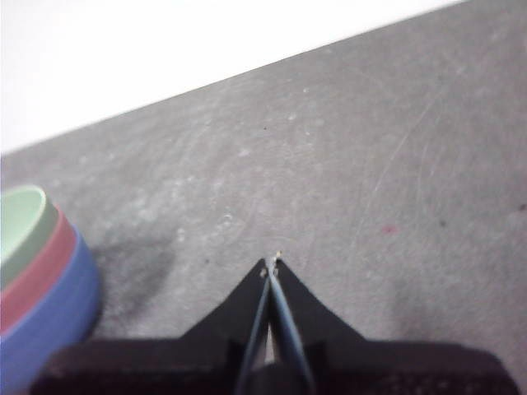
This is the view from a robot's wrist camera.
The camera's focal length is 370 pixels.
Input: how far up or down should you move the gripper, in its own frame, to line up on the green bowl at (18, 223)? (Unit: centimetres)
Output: down 6.0
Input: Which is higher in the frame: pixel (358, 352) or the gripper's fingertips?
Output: The gripper's fingertips.
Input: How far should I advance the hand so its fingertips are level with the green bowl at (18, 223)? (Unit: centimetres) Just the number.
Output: 16.4
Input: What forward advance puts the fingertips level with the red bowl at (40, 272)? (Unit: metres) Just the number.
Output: 0.093
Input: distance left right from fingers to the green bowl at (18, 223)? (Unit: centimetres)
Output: left 20.7
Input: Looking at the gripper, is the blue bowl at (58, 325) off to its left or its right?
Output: left
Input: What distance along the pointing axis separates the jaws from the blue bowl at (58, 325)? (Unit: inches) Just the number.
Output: 3.5
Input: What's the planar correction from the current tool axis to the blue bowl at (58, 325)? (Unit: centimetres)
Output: left 14.4, down 10.2
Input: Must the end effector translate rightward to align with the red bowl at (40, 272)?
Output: No.
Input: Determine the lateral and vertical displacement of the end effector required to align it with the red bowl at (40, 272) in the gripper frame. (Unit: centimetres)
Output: left 14.9, down 6.2
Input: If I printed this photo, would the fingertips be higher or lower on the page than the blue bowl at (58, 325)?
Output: Higher.
